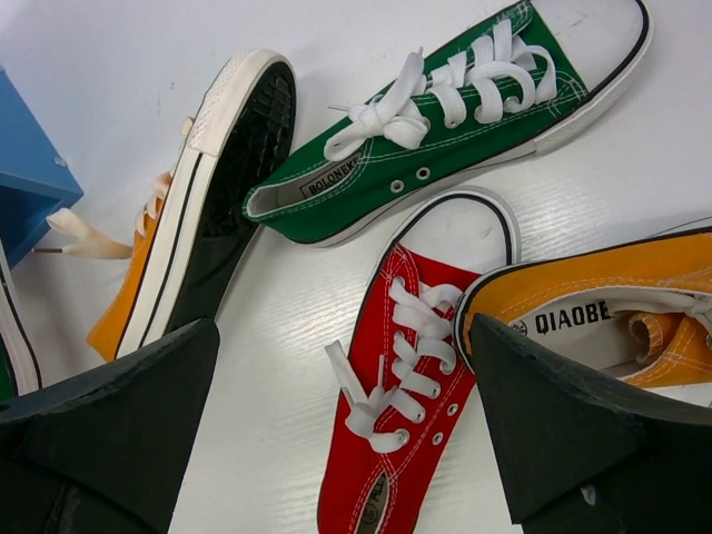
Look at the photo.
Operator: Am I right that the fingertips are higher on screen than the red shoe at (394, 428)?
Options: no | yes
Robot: yes
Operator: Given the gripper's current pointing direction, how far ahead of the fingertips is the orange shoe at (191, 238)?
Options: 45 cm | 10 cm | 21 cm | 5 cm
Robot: 10 cm
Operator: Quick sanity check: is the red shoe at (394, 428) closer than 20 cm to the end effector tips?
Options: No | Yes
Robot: Yes
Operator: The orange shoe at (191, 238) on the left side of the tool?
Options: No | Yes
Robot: Yes
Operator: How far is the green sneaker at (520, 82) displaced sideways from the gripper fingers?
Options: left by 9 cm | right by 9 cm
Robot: right by 9 cm
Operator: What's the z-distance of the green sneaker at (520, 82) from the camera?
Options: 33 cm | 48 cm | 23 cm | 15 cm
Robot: 23 cm
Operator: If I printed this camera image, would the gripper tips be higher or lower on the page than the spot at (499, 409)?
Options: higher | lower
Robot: higher
